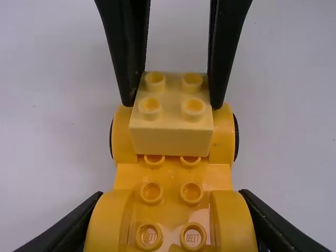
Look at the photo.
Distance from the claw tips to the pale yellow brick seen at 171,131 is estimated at 4 centimetres.
